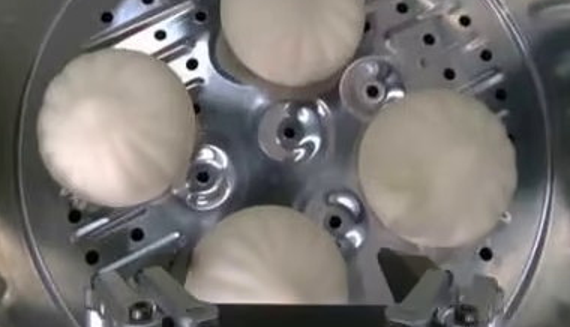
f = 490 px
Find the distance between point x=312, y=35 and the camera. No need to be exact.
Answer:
236 millimeters
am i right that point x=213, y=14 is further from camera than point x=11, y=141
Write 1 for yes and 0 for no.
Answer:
1
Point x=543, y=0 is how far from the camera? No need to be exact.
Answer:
241 millimeters
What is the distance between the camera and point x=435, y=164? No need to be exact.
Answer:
217 millimeters
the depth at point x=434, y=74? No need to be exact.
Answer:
273 millimeters
